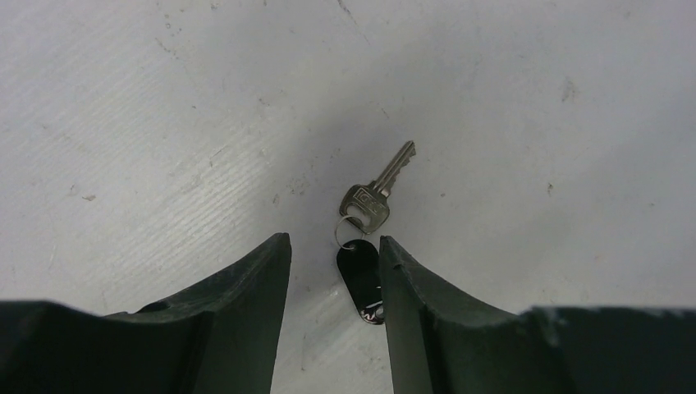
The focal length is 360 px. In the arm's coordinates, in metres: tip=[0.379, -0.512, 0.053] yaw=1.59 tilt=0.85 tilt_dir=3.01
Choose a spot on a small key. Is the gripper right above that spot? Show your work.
Small key: at (366, 197)
Spot straight below the gripper: (326, 231)
Error right in the picture ≈ 0.020 m
Error up in the picture ≈ 0.017 m
Picture right, in the arm's axes = (cos(yaw), sin(yaw)) = (cos(1.59), sin(1.59)) = (-0.019, 1.000)
Picture up, in the arm's axes = (-sin(yaw), cos(yaw)) = (-1.000, -0.019)
Move = error right × picture right + error up × picture up = 0.020 × (-0.019, 1.000) + 0.017 × (-1.000, -0.019) = (-0.017, 0.020) m
Goal = tip + move = (0.379, -0.512) + (-0.017, 0.020) = (0.362, -0.492) m
Distance to move = √((-0.017)² + 0.020²) = 0.026 m
Lined up (within 0.02 m)? 0.026 ≥ 0.02, so no
